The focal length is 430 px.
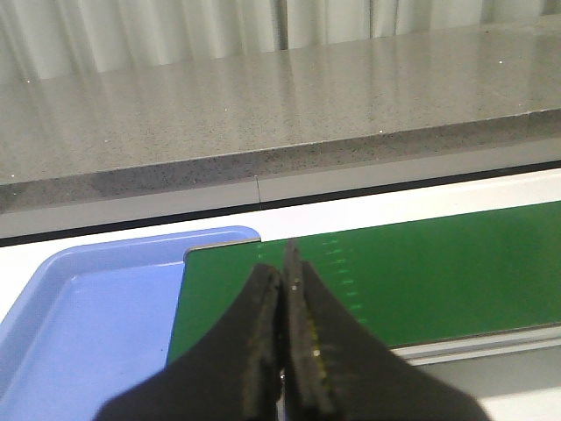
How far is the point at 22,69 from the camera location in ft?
3.525

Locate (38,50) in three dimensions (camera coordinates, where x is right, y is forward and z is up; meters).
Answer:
(-0.588, 1.048, 0.340)

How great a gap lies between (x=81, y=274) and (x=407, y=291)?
386 millimetres

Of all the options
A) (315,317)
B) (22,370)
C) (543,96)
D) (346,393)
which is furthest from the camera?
(543,96)

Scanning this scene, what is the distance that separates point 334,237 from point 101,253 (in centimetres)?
28.6

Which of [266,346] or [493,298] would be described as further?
[493,298]

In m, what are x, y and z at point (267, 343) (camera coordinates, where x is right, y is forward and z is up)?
(-0.003, 0.081, -0.029)

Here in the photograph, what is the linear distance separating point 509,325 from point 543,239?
0.121 m

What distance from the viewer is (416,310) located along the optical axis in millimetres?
337

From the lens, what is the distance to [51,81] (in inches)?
42.35

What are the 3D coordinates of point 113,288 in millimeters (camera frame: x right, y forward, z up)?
(-194, 501, -113)

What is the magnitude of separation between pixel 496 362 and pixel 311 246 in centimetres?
18.0

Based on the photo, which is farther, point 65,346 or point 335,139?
point 335,139

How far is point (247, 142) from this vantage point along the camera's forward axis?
0.603 m

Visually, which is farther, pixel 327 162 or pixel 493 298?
pixel 327 162

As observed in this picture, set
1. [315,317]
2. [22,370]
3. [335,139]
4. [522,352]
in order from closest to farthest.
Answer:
[315,317], [522,352], [22,370], [335,139]

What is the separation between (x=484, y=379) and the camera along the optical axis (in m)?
0.345

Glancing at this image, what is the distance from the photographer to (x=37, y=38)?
3.394ft

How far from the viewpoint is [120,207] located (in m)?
0.606

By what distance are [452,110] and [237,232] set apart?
0.360 meters

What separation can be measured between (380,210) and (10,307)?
449 millimetres

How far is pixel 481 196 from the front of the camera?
592 mm

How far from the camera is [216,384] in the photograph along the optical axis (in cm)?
6.5
